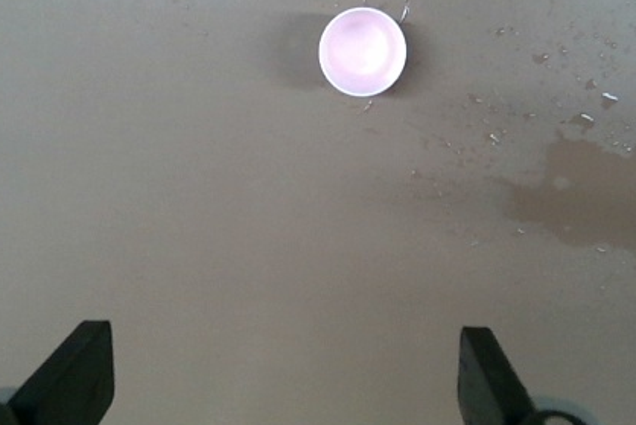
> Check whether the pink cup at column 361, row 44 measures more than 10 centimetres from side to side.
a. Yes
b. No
b
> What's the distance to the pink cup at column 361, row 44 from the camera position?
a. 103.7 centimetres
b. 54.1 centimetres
b
